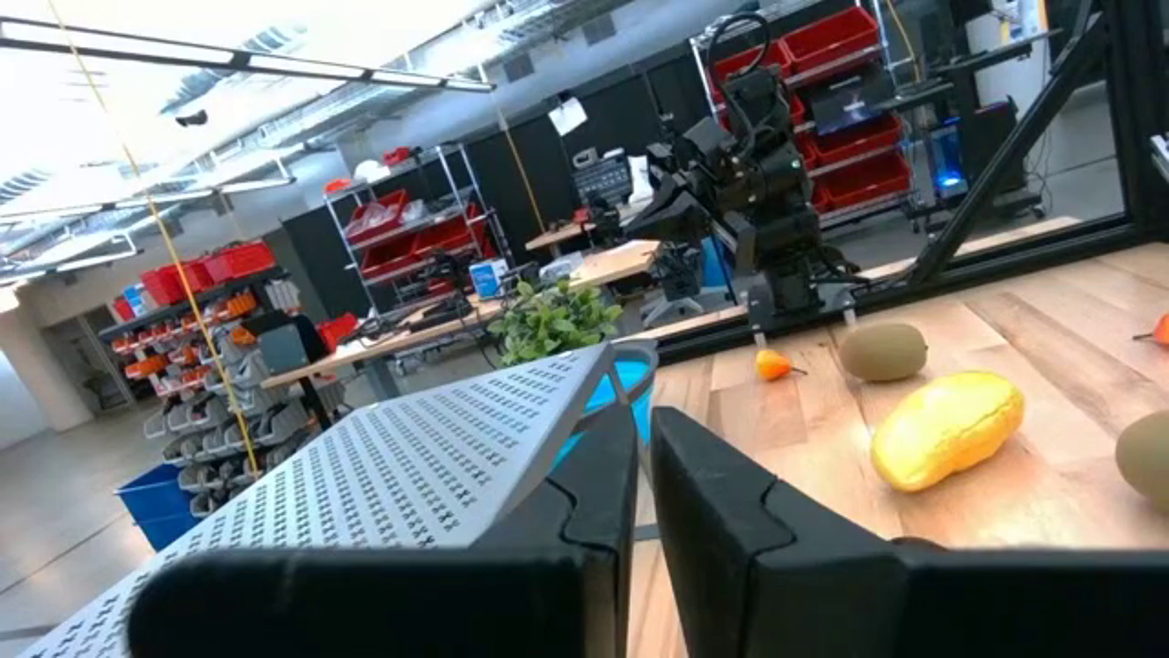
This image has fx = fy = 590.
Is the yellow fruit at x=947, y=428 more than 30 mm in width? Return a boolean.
true

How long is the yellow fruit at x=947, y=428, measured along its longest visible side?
109 mm

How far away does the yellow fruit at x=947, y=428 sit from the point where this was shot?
378 mm

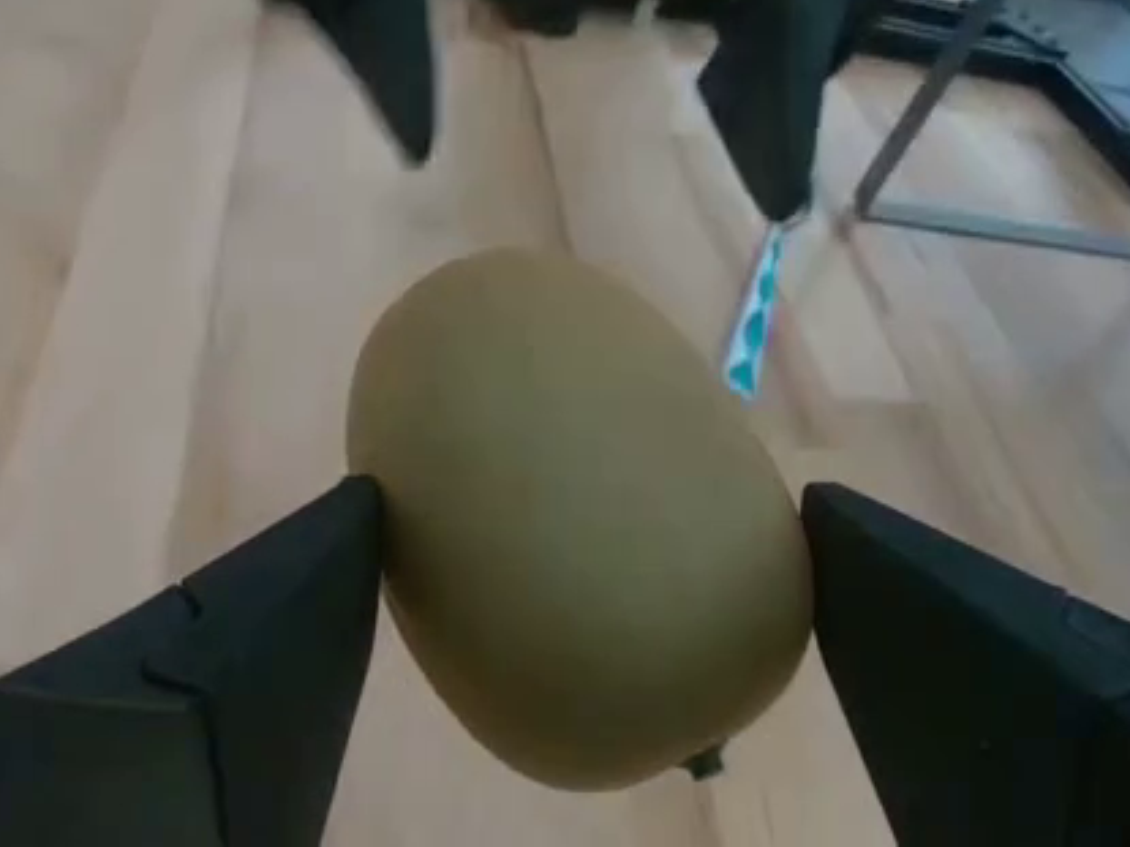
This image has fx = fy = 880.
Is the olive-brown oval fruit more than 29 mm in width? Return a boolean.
true

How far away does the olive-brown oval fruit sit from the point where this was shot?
87 mm

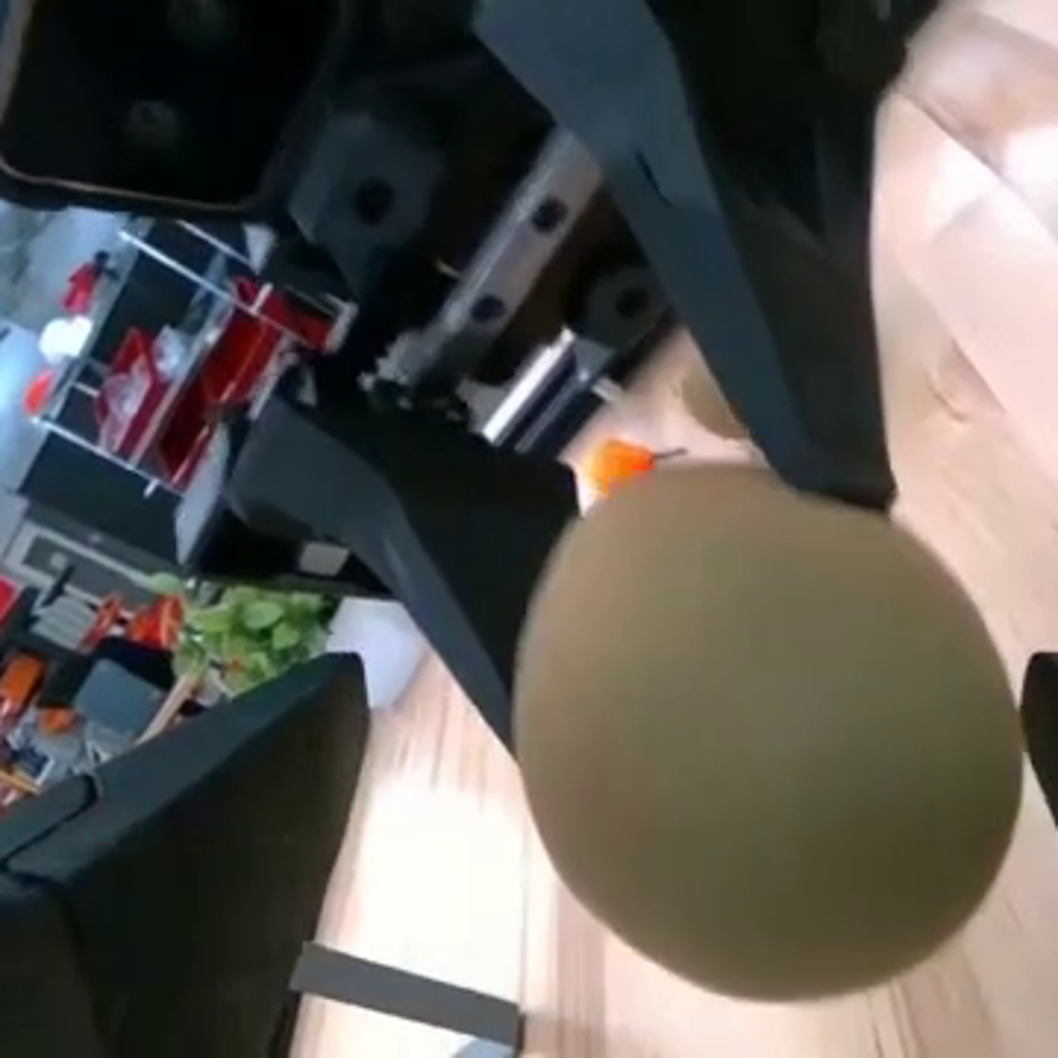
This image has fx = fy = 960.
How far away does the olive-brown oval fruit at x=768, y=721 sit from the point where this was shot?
79 mm

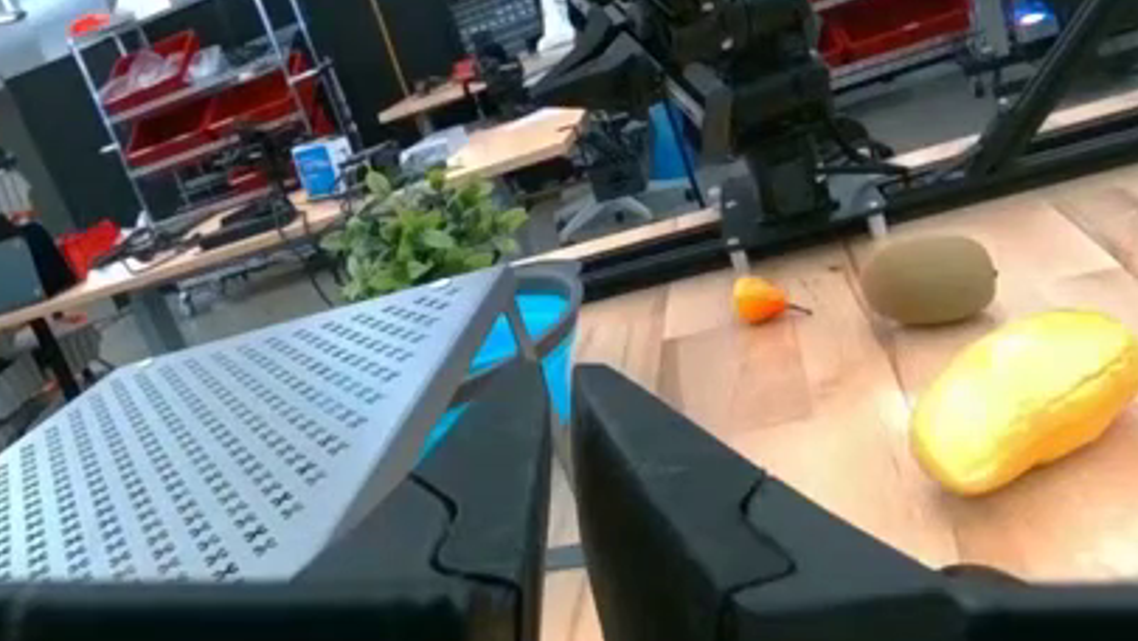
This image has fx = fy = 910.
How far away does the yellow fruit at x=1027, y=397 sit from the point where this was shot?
378 mm

